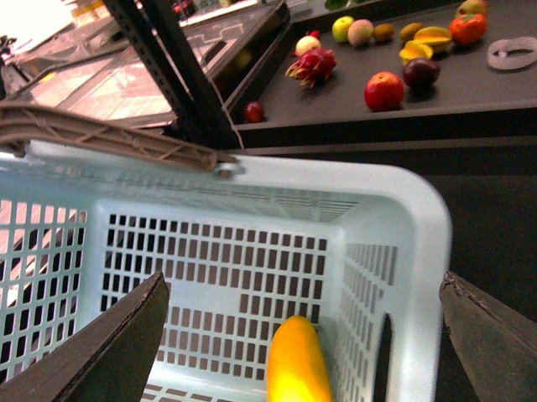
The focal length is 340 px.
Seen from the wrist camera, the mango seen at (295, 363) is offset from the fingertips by 17 mm right.
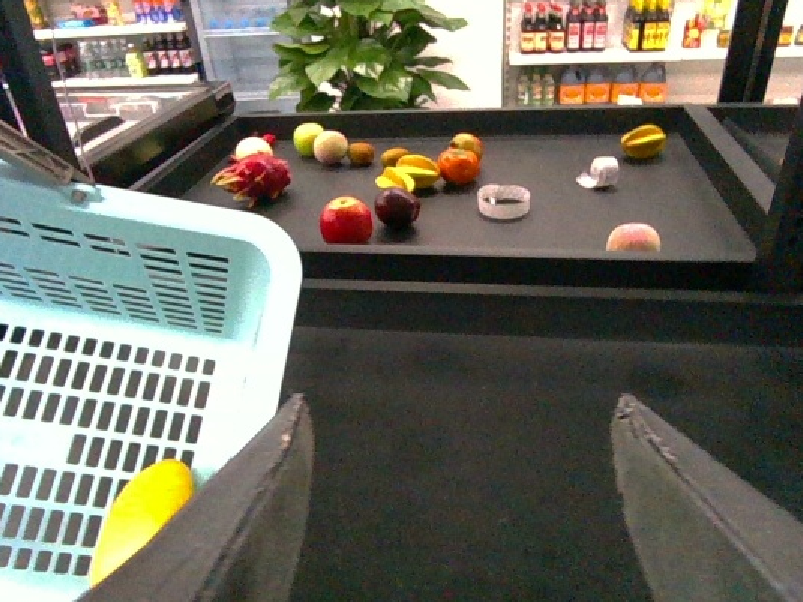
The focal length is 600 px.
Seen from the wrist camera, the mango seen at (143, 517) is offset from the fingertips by 178 mm left.
